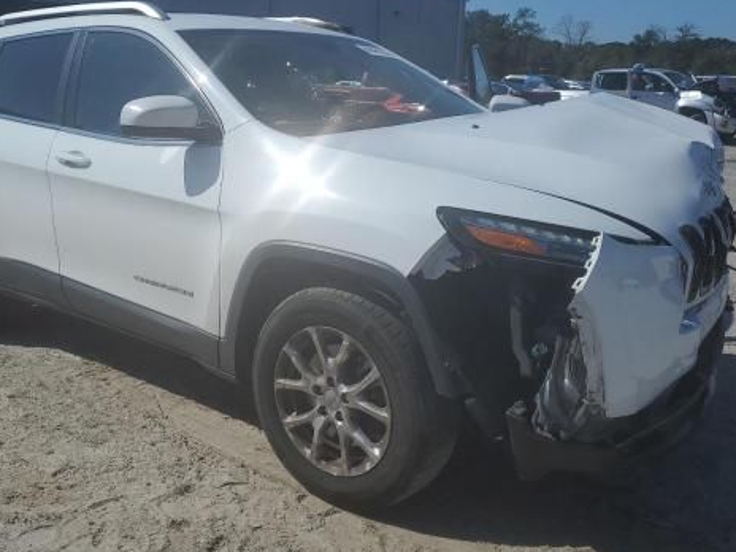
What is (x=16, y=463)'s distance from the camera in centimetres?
352

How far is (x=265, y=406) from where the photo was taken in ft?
11.0

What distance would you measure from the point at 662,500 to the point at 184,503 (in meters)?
1.84

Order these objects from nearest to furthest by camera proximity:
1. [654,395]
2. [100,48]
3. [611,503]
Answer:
[654,395], [611,503], [100,48]

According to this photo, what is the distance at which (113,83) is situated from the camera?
3998 mm

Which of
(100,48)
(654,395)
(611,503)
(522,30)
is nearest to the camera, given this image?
(654,395)

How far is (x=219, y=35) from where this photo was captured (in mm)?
3901

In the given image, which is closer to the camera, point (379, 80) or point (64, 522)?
point (64, 522)

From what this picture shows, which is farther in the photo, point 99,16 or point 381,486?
point 99,16

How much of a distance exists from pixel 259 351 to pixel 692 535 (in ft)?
5.59

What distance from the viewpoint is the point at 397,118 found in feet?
12.6

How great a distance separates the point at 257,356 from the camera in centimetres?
328

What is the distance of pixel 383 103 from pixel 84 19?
1.58 meters

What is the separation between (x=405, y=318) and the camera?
9.60ft

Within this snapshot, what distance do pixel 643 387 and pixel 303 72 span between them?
2.11 metres

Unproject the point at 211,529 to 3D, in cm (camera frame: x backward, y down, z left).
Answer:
(-308, 91, 56)

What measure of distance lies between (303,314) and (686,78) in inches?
880

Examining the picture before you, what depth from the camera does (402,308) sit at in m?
2.93

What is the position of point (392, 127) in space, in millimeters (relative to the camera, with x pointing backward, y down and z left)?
(-3584, -618, -101)

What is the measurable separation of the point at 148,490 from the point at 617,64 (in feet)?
205

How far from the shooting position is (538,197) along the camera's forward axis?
274 cm

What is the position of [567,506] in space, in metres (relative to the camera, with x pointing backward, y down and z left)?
(-3.37, 0.89, -0.76)

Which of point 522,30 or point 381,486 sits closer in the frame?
point 381,486
